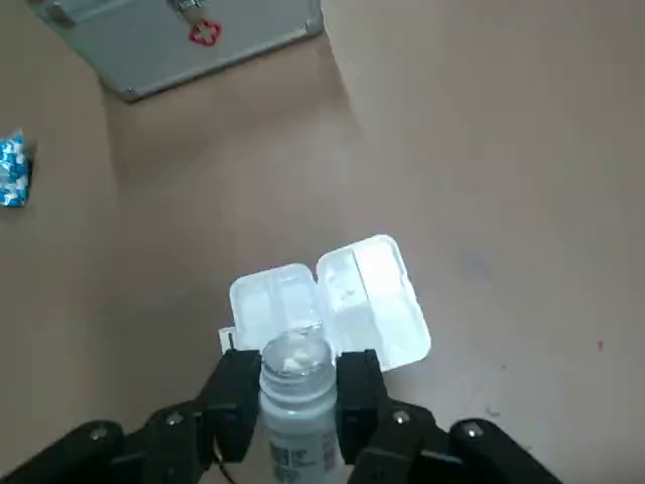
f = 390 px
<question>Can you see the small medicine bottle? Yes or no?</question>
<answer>Yes.</answer>
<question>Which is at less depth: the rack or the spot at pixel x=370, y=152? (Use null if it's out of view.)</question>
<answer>null</answer>
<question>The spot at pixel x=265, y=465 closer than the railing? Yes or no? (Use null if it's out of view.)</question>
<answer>null</answer>
